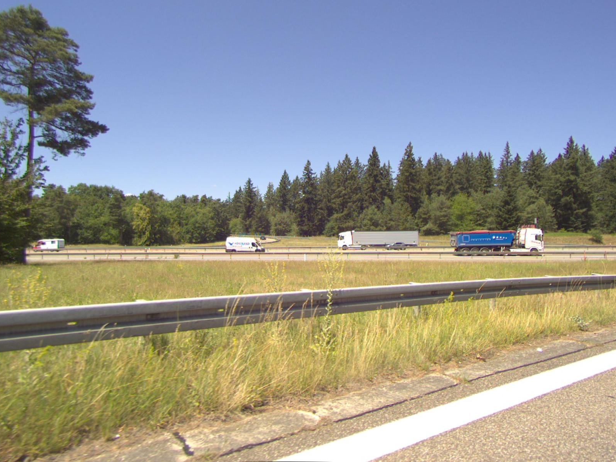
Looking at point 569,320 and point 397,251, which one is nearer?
point 569,320

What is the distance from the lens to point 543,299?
7.43 metres

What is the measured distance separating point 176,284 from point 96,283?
6.14ft

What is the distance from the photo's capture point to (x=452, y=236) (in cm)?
5553

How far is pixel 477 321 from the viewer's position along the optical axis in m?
5.43

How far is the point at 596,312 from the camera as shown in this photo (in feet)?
23.6

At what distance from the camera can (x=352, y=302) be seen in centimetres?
477

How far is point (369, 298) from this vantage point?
499 centimetres

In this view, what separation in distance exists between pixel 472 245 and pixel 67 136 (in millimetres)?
51190

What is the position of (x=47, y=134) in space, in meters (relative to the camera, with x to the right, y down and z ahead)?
(-18.47, -6.55, 25.92)

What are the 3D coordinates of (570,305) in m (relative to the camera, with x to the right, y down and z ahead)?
(4.77, 1.31, 7.19)

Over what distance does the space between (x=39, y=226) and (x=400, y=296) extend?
29.7 metres

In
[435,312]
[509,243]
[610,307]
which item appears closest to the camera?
[435,312]

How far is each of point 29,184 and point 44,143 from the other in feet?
11.9

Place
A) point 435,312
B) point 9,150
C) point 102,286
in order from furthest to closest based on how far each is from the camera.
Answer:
point 9,150
point 102,286
point 435,312

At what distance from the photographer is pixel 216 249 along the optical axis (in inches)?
2433

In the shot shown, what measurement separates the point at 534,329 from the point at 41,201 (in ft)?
95.9

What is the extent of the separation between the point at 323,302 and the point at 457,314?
2.48 m

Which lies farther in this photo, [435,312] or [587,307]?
[587,307]

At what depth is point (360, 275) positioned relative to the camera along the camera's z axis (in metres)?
15.3

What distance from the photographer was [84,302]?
725 centimetres

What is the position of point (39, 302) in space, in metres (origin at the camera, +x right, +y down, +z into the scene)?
(-5.19, 1.32, 7.03)

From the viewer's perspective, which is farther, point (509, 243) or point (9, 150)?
point (509, 243)
